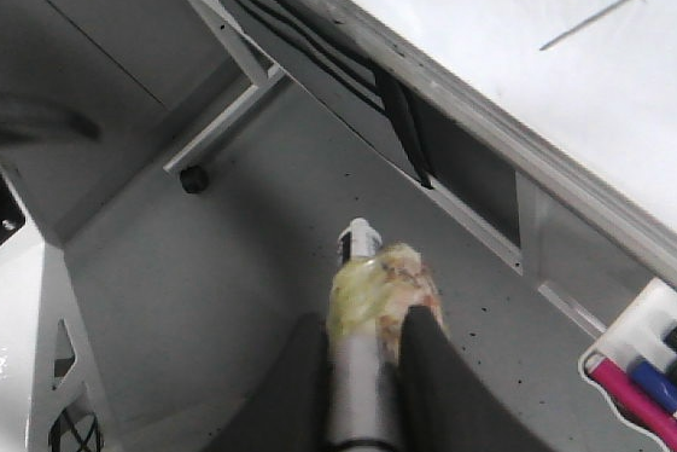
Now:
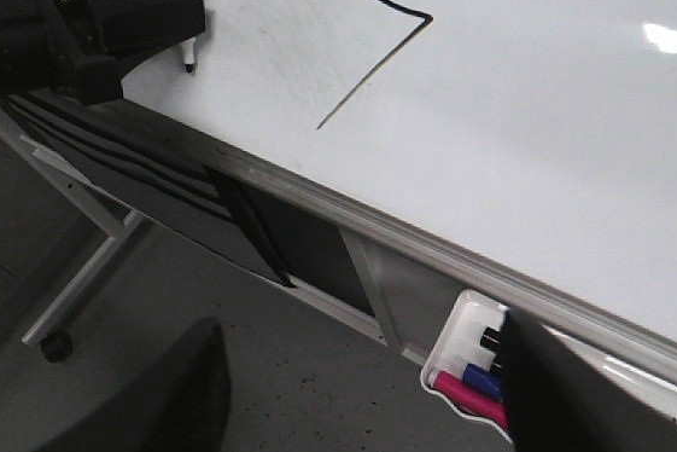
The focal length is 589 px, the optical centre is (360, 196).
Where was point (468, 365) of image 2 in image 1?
[640, 359]
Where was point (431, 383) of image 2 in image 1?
[589, 370]
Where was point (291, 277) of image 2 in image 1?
[432, 179]
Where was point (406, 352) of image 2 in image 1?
[542, 287]
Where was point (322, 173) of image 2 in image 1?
[530, 110]
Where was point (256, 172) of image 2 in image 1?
[439, 87]
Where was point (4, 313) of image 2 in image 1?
[151, 139]
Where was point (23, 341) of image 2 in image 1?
[165, 169]
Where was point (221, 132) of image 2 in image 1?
[404, 26]
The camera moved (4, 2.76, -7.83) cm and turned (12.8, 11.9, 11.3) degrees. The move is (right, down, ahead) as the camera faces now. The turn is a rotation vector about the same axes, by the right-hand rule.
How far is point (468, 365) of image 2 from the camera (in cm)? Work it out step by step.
Match in image 1: (640, 359)
Lens distortion: small
With the camera's turn undone = (640, 359) rotated by (-12.8, -11.9, -11.3) degrees = (556, 443)
Parallax in x = 556 - 468 = 88 px
Pixels from centre = 556 - 360 = 196 px
Depth = (focal length * move right - pixels from centre * move ahead) / parallax = (589 * 4 - 196 * (-7.83)) / 88 = (2356 - (-1534.68)) / 88 = 3890.68 / 88 = 44.2 cm
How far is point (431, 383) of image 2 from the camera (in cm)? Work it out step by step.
Match in image 1: (589, 370)
Lens distortion: small
With the camera's turn undone = (589, 370) rotated by (-12.8, -11.9, -11.3) degrees = (513, 469)
Parallax in y = 469 - 383 = 86 px
Pixels from centre = 469 - 196 = 273 px
Depth = (focal length * move down - pixels from centre * move ahead) / parallax = (589 * 2.76 - 273 * (-7.83)) / 86 = (1625.64 - (-2137.59)) / 86 = 3763.23 / 86 = 43.8 cm
